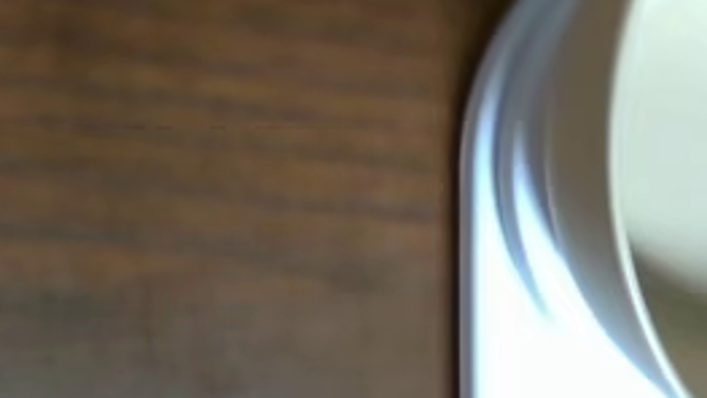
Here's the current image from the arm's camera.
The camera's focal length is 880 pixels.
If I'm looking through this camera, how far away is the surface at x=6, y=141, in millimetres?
~228 millimetres
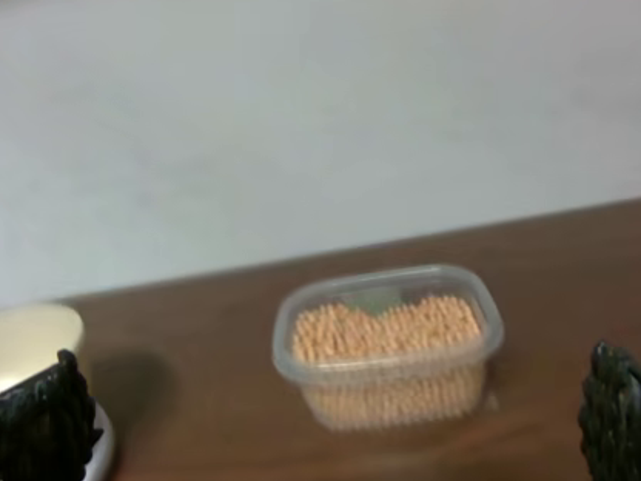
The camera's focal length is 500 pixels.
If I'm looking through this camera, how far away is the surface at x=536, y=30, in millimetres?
~546 millimetres
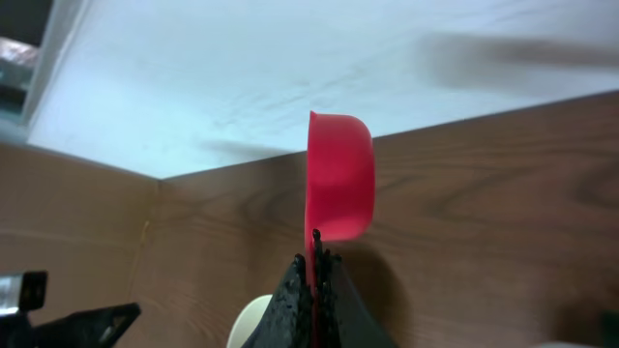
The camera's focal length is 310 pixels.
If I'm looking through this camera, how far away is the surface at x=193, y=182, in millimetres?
~850 millimetres
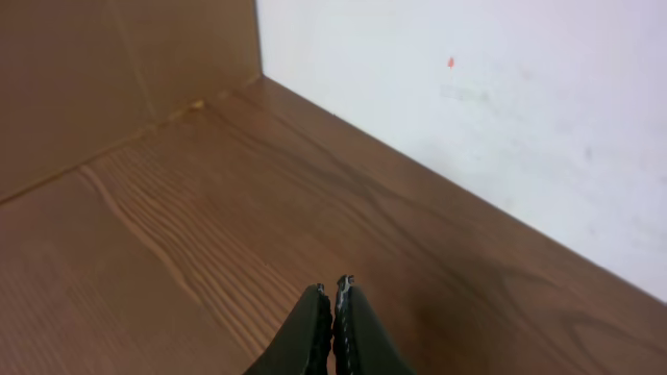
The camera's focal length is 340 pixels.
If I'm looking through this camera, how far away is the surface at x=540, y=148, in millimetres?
~392 millimetres
